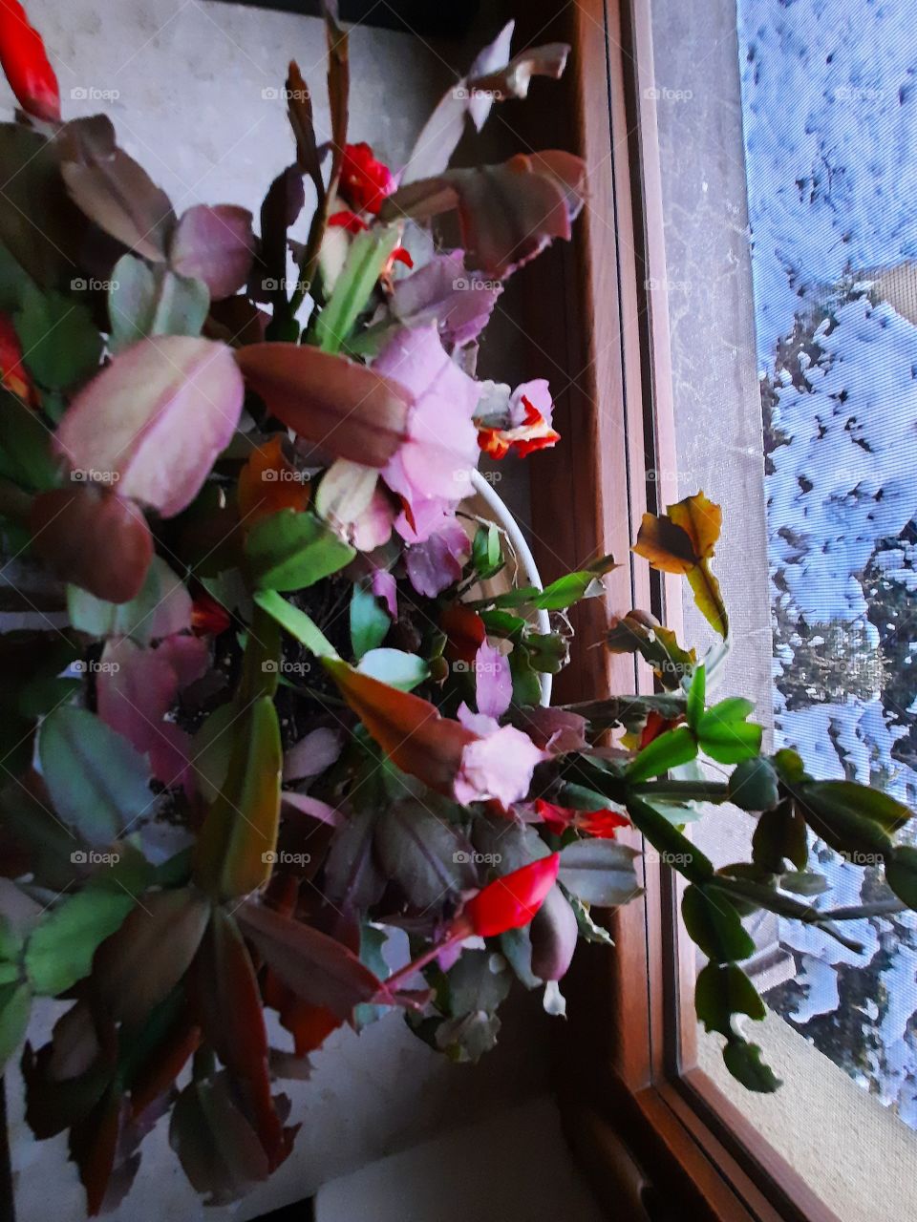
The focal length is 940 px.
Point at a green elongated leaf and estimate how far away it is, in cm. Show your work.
Pixel: (244, 811)
Edges: (223, 898), (267, 695)
Apparent span = sqrt((267 - 223)^2 + (898 - 695)^2) = 208 px
Real span ≈ 5.2 cm
Depth = focal length * real span / apparent span = 940 * 5.2 / 208 = 23.5 cm
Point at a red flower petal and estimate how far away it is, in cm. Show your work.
Pixel: (511, 898)
Edges: (470, 928), (559, 863)
Apparent span = sqrt((559 - 470)^2 + (928 - 863)^2) = 110 px
Real span ≈ 3.0 cm
Depth = focal length * real span / apparent span = 940 * 3.0 / 110 = 25.6 cm
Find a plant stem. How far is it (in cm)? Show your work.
Pixel: (795, 908)
Edges: (707, 881), (903, 908)
Apparent span = sqrt((903 - 707)^2 + (908 - 881)^2) = 198 px
Real span ≈ 6.0 cm
Depth = focal length * real span / apparent span = 940 * 6.0 / 198 = 28.5 cm
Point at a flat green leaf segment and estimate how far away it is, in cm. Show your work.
Pixel: (92, 775)
Edges: (56, 709), (122, 832)
Apparent span = sqrt((122 - 56)^2 + (832 - 709)^2) = 140 px
Real span ≈ 3.7 cm
Depth = focal length * real span / apparent span = 940 * 3.7 / 140 = 24.8 cm
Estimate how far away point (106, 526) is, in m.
0.21
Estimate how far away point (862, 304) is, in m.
0.37
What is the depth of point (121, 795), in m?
0.25
